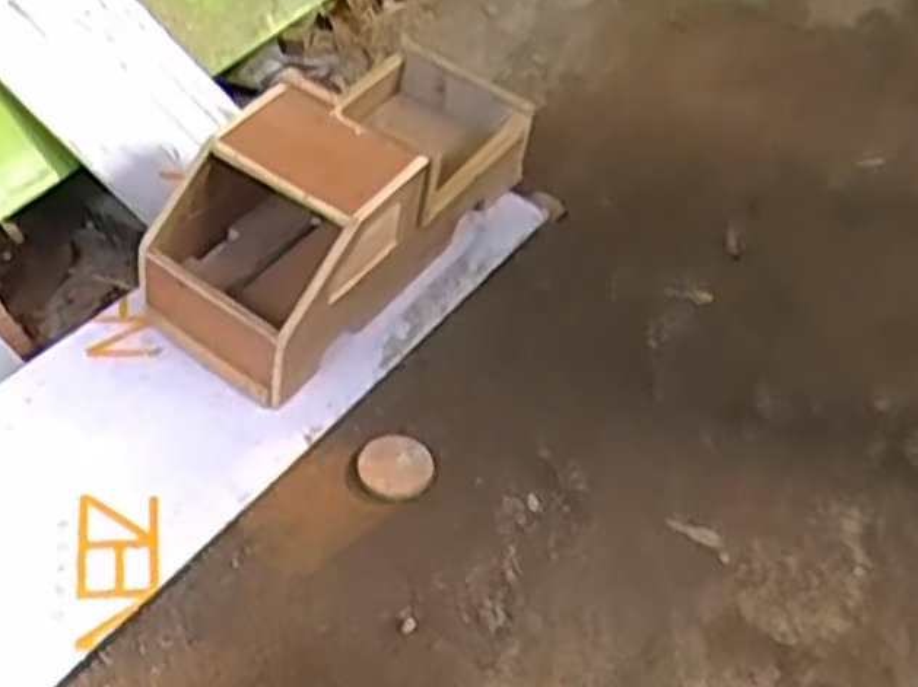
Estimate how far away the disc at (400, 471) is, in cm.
96.5
